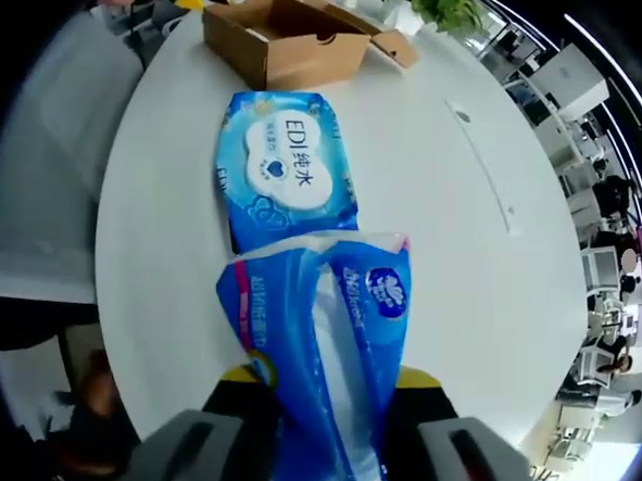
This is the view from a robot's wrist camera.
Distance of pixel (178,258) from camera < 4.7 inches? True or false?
false
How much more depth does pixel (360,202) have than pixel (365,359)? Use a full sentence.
Relative to the camera, pixel (360,202) is deeper than pixel (365,359) by 6.4 inches.
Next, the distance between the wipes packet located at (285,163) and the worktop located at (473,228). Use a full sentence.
The worktop located at (473,228) lies at a distance from the wipes packet located at (285,163) of about 10.0 inches.
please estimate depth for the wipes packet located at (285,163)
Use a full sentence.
The distance between the lens and the wipes packet located at (285,163) is 7.2 inches.
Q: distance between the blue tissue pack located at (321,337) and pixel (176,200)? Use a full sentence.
The distance from the blue tissue pack located at (321,337) to pixel (176,200) is 7.8 inches.
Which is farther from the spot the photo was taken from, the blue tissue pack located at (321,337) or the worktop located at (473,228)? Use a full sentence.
Ranking the blue tissue pack located at (321,337) and the worktop located at (473,228) by depth, the farther comes out as the worktop.
